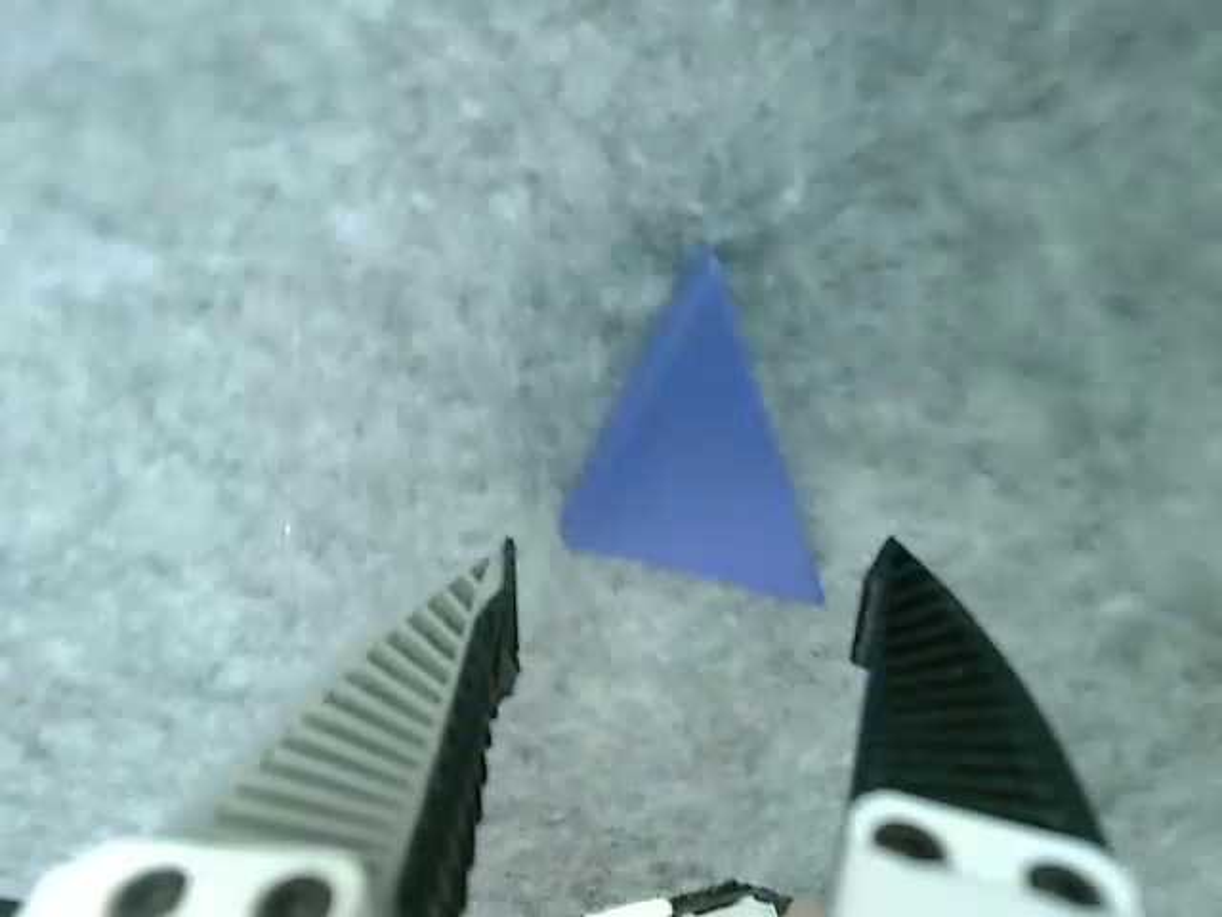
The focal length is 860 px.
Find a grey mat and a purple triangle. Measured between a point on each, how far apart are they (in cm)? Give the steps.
Grey mat: pixel (228, 287), depth ≈ 11.0 cm
Purple triangle: pixel (694, 449), depth ≈ 12.6 cm
Offset in the image plane ≈ 6.4 cm
Depth offset = 12.6 - 11.0 = 1.6 cm
Straight-line distance = √(offset in the image plane² + depth offset²) = √(6.4² + 1.6²) = 6.6 cm
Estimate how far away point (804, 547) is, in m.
0.142
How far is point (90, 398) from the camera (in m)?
0.117
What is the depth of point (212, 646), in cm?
14.7
